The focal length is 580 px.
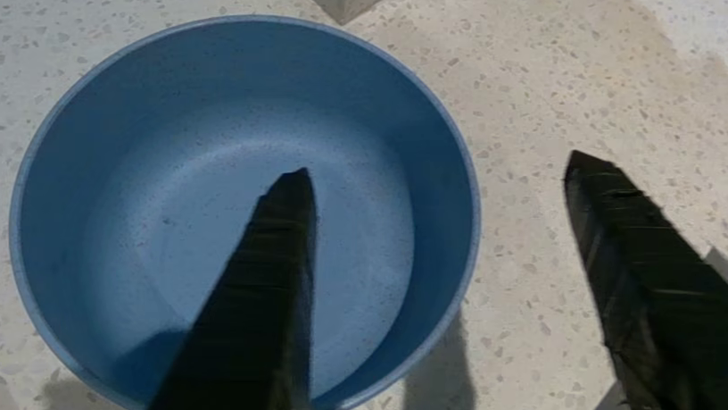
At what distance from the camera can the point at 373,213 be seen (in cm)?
22.0

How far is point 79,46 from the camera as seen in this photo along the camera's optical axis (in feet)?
0.805

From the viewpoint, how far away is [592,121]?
0.269 meters

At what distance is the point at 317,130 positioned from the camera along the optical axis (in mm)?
224

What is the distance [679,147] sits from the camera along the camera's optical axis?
10.66 inches

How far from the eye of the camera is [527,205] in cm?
24.4

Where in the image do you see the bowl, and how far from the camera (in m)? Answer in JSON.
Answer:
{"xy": [169, 145], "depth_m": 0.218}

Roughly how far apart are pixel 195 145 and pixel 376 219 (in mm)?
73

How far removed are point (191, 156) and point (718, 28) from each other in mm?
278

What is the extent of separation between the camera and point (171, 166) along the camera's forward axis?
0.219 meters

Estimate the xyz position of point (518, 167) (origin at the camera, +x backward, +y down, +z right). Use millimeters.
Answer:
(-252, -16, 68)

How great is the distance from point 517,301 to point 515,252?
0.82 inches

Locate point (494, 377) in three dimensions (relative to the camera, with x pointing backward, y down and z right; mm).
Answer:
(-211, 63, 48)

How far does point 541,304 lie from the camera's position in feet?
0.740

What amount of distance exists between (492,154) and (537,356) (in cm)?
8.8
